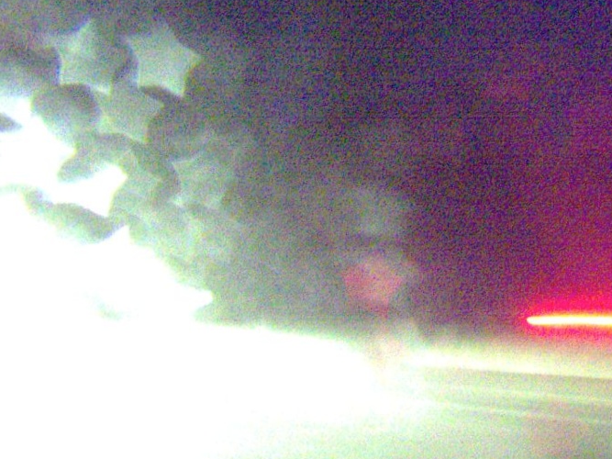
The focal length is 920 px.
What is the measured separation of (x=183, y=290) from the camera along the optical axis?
71049 mm

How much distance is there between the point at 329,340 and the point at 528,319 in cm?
386

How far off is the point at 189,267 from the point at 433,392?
195ft

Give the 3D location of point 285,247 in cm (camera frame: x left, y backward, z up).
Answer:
(131, -7064, -138)

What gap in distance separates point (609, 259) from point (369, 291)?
19793mm

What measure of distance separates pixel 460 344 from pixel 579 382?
2.10 m

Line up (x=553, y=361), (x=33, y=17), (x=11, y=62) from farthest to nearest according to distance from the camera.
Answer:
(x=553, y=361) → (x=11, y=62) → (x=33, y=17)

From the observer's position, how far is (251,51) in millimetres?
2141

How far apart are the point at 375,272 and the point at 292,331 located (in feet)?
154

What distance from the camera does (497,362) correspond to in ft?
39.5

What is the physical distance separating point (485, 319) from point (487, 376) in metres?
0.83

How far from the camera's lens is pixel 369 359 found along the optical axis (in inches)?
545

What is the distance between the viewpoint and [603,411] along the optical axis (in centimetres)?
1048

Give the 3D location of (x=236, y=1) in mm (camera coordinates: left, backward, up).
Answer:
(138, -1981, 463)

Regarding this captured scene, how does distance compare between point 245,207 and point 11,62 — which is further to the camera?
point 245,207

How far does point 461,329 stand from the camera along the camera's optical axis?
12.7 meters

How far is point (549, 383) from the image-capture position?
36.9 ft

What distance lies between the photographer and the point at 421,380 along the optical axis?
12.9 meters

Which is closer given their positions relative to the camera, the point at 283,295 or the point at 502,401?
the point at 502,401

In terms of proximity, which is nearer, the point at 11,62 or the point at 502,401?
the point at 11,62

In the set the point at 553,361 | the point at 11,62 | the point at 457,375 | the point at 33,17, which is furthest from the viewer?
the point at 457,375

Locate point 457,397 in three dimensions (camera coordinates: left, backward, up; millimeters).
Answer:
(-2069, -12169, -2215)

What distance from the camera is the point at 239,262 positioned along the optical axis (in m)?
66.6
